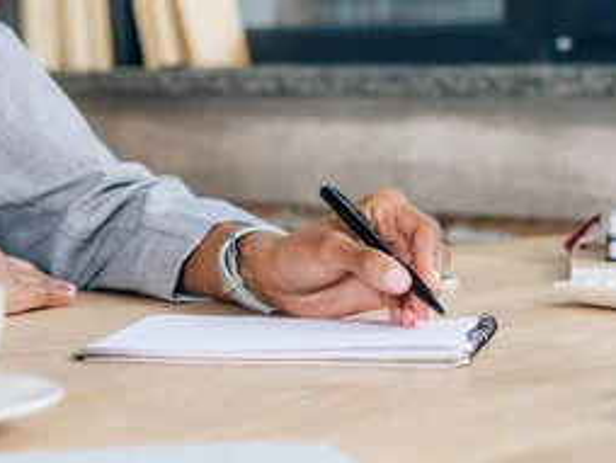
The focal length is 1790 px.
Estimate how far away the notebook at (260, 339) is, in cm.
107.6
